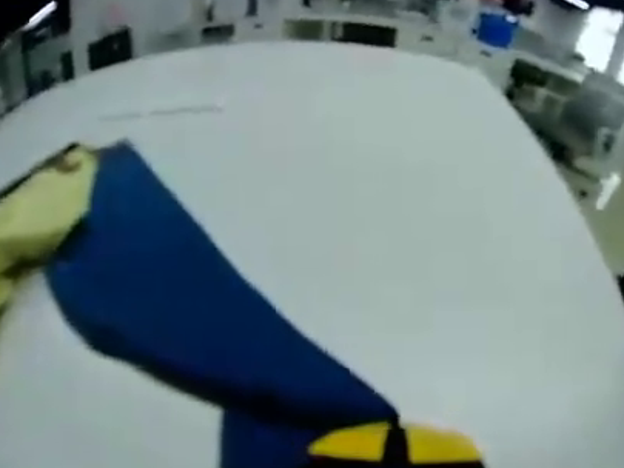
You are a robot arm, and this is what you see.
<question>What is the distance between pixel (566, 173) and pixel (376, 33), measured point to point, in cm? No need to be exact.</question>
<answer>About 214 cm</answer>
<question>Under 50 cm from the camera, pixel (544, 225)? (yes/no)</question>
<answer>Yes</answer>
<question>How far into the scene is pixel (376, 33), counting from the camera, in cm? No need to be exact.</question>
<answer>About 266 cm</answer>
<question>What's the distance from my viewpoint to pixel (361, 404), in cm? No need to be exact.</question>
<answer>About 13 cm</answer>
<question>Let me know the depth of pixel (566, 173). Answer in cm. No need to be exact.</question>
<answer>About 193 cm</answer>
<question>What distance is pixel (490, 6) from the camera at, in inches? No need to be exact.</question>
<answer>About 145 in</answer>
